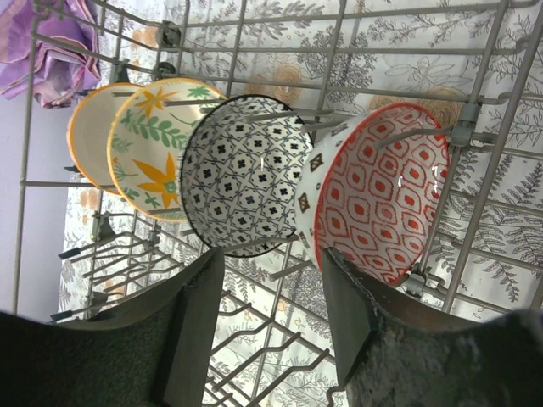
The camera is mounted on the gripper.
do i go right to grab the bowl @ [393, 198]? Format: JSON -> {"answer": true}
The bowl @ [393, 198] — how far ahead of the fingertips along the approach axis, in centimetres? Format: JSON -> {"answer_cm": 6.8}
